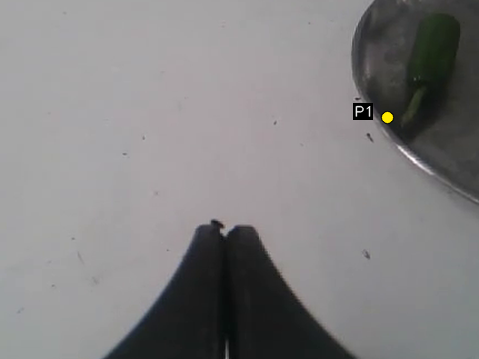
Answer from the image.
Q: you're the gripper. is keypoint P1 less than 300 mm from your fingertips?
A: Yes
